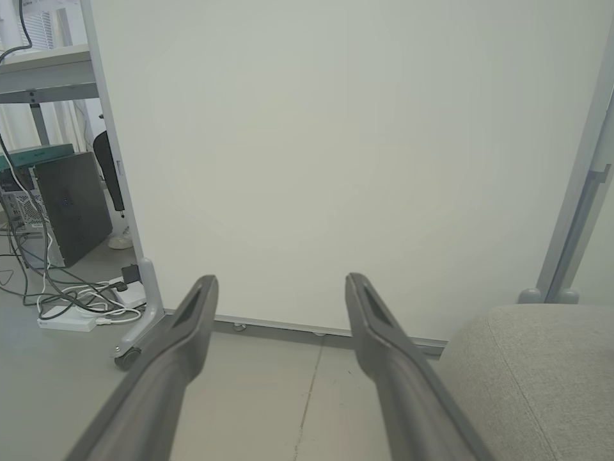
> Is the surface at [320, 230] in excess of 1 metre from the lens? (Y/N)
N.
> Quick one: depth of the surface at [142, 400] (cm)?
Seen from the camera, the surface at [142, 400] lies at a depth of 5.7 centimetres.
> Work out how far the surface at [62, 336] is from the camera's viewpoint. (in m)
From where the picture was taken, the surface at [62, 336] is about 0.864 metres away.
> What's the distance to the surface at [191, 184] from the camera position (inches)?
The camera sees the surface at [191, 184] at a depth of 29.0 inches.
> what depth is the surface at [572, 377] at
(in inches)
The z-distance from the camera to the surface at [572, 377] is 12.1 inches.
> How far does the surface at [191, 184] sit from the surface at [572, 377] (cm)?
The distance of the surface at [572, 377] from the surface at [191, 184] is about 73.0 centimetres.
